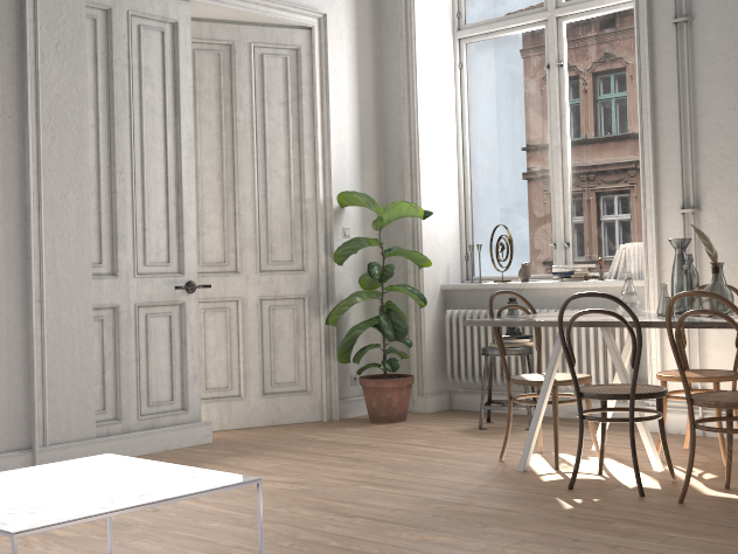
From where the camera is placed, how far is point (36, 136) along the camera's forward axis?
5.76m

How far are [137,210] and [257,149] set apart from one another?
1.23 metres

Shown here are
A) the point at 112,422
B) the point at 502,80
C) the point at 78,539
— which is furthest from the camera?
the point at 502,80

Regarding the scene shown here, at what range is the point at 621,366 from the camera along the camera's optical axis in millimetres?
5329

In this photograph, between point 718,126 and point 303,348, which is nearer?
point 718,126

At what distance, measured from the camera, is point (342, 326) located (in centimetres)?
755

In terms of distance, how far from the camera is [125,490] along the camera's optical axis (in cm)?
317

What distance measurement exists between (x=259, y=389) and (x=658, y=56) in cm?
343

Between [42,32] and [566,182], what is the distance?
3.69 metres

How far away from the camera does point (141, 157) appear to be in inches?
249

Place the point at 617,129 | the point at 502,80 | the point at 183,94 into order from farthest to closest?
the point at 502,80, the point at 617,129, the point at 183,94

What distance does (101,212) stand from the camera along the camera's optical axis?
6097 mm

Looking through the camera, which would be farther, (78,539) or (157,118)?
(157,118)

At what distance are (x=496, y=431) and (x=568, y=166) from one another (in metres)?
2.02

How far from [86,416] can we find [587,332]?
325 cm

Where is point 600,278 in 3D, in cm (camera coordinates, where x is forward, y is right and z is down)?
(696, 156, 1)

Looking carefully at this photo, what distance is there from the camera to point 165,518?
4528 millimetres

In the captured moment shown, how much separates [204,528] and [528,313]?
2.35m

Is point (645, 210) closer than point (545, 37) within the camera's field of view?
Yes

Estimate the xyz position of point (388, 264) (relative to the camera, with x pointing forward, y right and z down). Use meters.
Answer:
(7.21, 0.13, -0.09)

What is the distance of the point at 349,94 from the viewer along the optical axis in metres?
7.66

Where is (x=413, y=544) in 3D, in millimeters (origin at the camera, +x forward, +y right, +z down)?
(3963, 171, 1013)

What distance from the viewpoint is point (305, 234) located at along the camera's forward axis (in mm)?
7355
